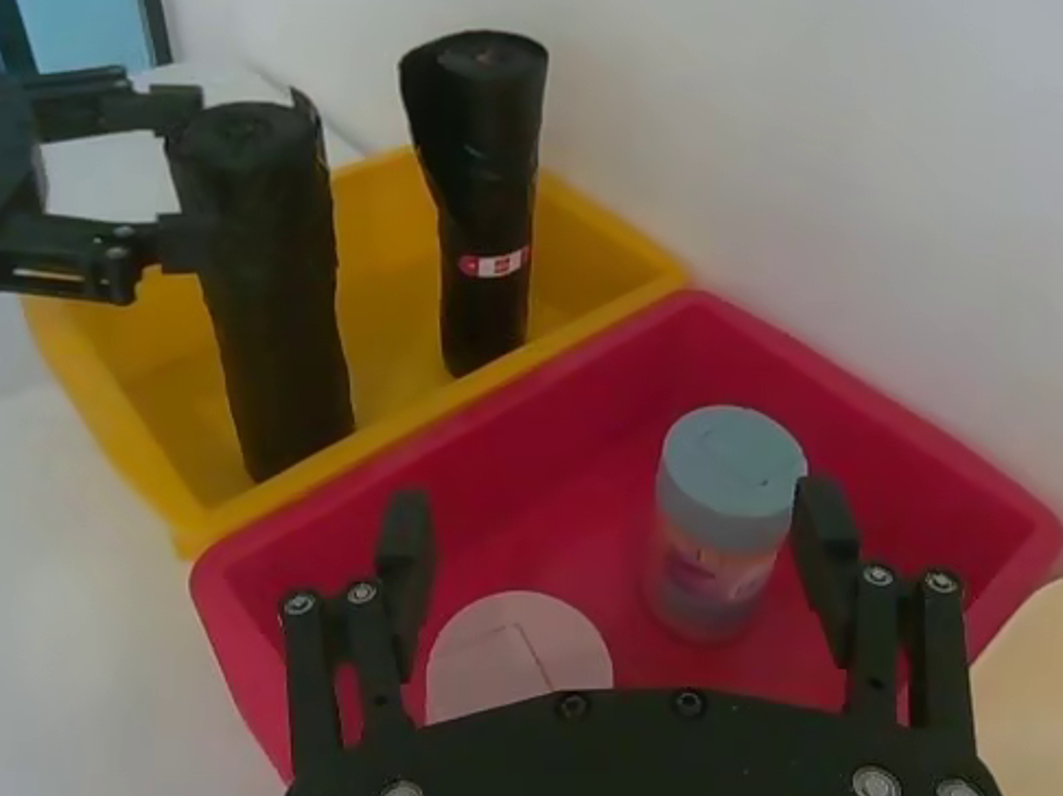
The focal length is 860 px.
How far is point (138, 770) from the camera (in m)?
0.280
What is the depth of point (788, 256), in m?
0.364
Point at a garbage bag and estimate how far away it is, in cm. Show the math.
Position in the image: (272, 298)
Edge pixels: (203, 303), (337, 270)
Apparent size = √((337 - 203)² + (303 - 270)²) = 138 px
Actual size ≈ 4.6 cm
Depth = focal length × actual size / apparent size = 860 × 4.6 / 138 = 28.7 cm
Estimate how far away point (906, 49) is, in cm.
29.7
